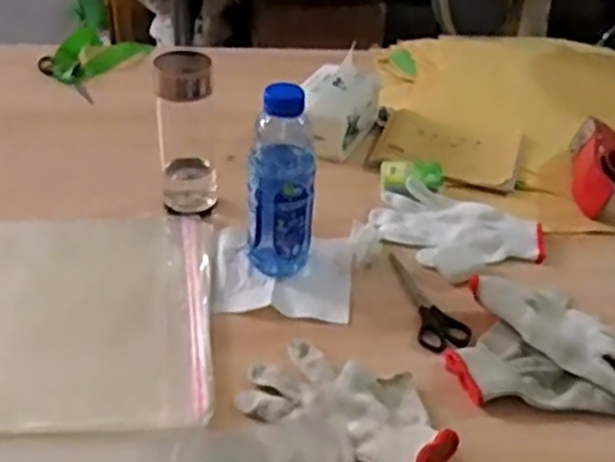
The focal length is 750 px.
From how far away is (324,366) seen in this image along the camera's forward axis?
2.256 ft

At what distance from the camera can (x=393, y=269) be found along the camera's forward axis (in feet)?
2.691

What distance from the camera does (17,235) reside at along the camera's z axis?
82.3cm

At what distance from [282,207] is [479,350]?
0.770 ft

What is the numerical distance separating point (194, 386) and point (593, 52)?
942mm

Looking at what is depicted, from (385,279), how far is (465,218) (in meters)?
0.142

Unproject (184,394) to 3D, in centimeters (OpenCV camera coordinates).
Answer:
(-10.8, 14.4, 66.2)

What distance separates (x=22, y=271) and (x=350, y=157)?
17.52 inches

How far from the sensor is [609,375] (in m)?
0.681

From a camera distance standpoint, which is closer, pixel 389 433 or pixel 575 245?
pixel 389 433

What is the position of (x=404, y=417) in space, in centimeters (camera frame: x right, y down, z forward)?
(8.3, 15.9, 64.7)

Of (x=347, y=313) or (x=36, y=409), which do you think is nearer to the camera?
(x=36, y=409)

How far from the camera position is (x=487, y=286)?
0.759 meters

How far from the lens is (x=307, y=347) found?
71.4 centimetres

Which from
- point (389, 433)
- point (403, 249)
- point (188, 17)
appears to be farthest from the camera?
point (188, 17)

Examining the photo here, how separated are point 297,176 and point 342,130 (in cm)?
25.7

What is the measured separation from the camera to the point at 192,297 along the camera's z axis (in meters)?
0.760

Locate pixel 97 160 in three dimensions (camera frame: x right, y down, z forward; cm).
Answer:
(-27.5, -9.2, 97.9)

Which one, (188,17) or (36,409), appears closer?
(36,409)

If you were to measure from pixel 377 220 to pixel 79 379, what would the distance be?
39.0 cm

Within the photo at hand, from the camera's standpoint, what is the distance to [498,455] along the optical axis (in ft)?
2.059

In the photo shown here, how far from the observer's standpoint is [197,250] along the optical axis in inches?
32.52

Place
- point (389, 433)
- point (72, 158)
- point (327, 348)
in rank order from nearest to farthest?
1. point (389, 433)
2. point (327, 348)
3. point (72, 158)
